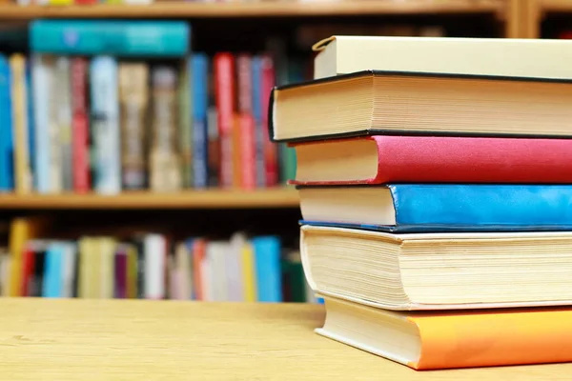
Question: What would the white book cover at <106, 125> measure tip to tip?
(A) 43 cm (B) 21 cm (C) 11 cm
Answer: B

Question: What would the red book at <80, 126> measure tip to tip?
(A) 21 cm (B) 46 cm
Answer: A

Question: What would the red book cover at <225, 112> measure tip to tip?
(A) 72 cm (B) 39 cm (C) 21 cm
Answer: C

